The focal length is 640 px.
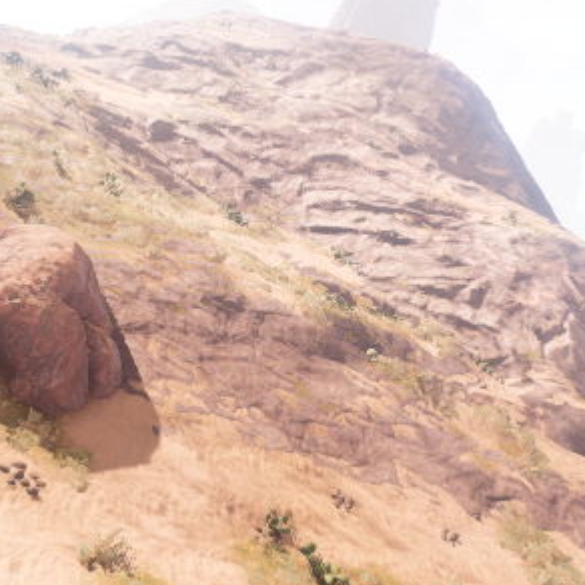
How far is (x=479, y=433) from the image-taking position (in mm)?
19394

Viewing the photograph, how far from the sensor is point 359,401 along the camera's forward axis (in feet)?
57.5

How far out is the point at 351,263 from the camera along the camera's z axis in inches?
1007

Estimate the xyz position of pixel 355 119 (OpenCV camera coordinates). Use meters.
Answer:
(3.53, -10.37, 38.53)

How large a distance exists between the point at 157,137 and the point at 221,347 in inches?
610

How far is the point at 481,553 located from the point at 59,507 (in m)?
9.56

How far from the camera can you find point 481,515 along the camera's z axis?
16.4 metres

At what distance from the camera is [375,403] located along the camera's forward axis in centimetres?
1781

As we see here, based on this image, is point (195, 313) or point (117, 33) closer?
point (195, 313)

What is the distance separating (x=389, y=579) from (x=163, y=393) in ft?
18.5

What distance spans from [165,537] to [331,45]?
44.9m

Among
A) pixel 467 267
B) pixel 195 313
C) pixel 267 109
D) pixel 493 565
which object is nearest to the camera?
pixel 493 565

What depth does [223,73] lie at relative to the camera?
3847 centimetres

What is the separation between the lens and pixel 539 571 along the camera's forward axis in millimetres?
15040

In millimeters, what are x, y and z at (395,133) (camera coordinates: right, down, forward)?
(5964, -9657, 39320)

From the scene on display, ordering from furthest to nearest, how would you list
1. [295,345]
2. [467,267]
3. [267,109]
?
1. [267,109]
2. [467,267]
3. [295,345]

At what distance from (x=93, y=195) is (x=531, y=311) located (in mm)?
18067

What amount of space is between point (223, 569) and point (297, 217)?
20355 mm

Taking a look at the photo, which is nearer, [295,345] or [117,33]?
[295,345]

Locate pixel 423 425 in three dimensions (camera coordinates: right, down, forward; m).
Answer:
(3.46, 3.60, 18.18)

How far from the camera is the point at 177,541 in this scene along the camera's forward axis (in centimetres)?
998

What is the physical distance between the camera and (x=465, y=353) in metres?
23.8

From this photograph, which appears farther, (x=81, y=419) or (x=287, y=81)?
(x=287, y=81)
